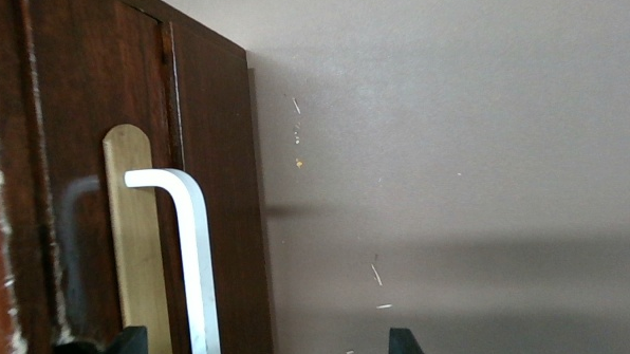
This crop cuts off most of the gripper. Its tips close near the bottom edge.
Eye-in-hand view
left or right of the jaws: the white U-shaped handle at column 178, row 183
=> That's left.
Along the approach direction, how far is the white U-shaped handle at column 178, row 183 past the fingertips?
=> Roughly 1.0 cm.
